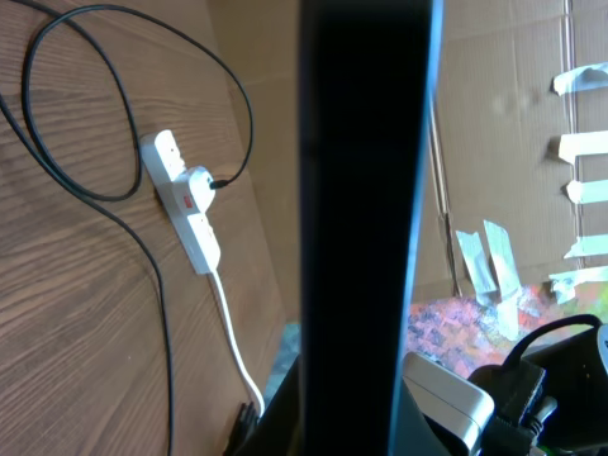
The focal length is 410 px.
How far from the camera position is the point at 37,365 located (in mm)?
313

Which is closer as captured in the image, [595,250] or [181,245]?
[181,245]

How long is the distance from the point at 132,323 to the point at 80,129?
0.200 m

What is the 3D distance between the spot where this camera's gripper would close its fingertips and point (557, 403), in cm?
19.6

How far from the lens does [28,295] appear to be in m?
0.317

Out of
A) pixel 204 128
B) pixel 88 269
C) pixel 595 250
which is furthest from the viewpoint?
pixel 595 250

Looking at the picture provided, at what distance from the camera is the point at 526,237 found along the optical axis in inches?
38.40

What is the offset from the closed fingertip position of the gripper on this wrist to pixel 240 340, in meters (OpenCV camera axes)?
(-0.114, 0.159, 0.619)

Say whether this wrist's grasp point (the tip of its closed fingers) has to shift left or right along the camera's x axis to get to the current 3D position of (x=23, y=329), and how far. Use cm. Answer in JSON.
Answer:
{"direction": "left", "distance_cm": 20.8}

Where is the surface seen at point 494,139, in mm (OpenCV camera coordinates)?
(437, -202, 918)

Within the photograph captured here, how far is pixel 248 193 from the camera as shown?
0.956 meters

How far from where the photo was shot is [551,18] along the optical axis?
0.834 m

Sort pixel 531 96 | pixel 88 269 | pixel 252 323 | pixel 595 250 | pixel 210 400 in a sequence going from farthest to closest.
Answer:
pixel 595 250, pixel 531 96, pixel 252 323, pixel 210 400, pixel 88 269

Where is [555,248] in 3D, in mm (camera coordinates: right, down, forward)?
(620, 52, 976)

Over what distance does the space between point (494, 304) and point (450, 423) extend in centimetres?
97.3

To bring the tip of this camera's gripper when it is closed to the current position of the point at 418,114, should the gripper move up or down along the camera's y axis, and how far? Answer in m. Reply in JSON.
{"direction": "up", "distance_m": 0.045}

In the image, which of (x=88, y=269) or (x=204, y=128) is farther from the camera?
(x=204, y=128)

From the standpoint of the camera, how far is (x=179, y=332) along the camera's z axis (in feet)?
1.720

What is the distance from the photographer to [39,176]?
349 mm

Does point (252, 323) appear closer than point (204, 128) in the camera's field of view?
No

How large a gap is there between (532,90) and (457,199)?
28.7 cm

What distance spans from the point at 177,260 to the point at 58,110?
0.233 m

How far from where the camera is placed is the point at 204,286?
2.033ft

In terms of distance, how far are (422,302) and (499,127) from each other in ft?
1.523

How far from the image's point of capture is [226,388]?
2.064ft

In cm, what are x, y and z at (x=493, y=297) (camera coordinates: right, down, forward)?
(48.6, 17.7, 102.6)

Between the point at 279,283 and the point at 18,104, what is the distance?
2.541 feet
